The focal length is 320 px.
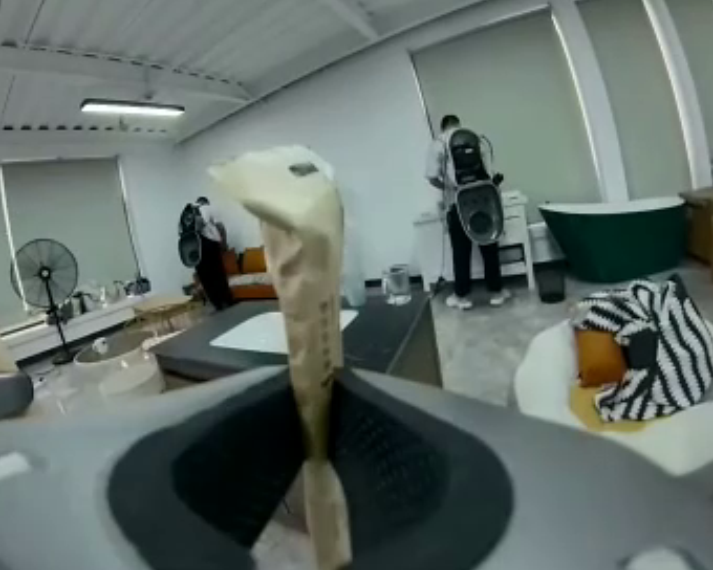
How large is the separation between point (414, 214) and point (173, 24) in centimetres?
308.1

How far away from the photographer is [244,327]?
104.6cm

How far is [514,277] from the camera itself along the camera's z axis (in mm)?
3059

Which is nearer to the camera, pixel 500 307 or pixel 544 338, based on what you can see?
pixel 544 338

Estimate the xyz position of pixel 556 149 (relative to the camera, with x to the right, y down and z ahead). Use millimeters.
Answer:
(2079, -1272, 2782)

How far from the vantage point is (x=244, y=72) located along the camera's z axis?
3.15 meters

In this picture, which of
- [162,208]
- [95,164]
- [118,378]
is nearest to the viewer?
[118,378]

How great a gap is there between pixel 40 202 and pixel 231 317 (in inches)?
171.31

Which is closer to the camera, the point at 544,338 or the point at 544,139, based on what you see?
the point at 544,338

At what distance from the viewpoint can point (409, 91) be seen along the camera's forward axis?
120.19 inches

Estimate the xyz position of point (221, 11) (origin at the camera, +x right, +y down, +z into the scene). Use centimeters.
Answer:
(-111.6, -226.4, 187.4)

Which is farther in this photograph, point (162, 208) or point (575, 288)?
point (162, 208)

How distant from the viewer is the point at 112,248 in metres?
3.99

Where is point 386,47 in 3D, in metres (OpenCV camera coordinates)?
(0.410, -2.646, 2.937)

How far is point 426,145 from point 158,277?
176.23 inches

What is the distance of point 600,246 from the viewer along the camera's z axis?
2254mm

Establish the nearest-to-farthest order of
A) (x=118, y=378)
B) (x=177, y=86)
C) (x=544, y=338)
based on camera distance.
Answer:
(x=544, y=338), (x=118, y=378), (x=177, y=86)

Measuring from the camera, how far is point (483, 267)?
284.0 cm

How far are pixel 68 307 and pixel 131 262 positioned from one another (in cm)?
123.3

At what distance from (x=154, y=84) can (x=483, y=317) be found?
3.81 m

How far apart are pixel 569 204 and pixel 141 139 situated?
6.07 metres

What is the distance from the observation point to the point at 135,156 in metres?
4.07

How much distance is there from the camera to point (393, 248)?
367.4 centimetres
